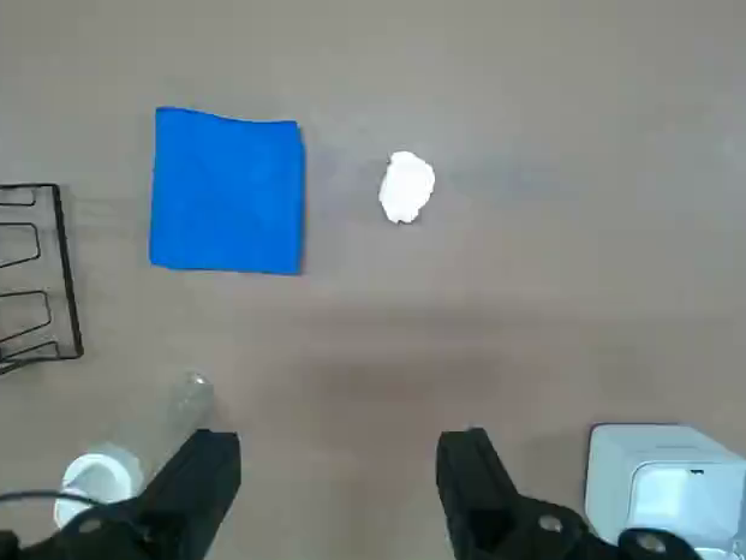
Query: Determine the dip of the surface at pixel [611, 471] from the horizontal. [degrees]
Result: About 88 degrees.
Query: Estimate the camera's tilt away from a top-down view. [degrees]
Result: About 7 degrees.
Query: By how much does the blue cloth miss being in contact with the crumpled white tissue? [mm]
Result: About 90 mm.
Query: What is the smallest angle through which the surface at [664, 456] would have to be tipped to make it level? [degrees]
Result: About 87 degrees.
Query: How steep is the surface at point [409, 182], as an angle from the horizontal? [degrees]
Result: About 10 degrees.
